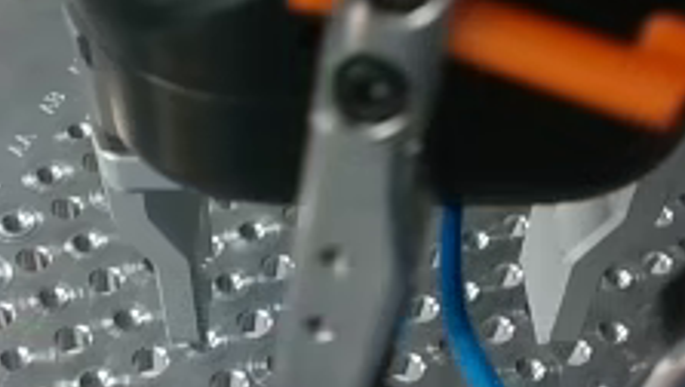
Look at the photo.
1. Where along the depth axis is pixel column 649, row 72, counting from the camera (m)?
0.05
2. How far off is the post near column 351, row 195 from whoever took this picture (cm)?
5
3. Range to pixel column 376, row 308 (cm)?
6
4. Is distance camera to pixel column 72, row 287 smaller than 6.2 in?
Nope.
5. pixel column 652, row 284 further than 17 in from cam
Nope.
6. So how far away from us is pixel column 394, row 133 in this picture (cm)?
5
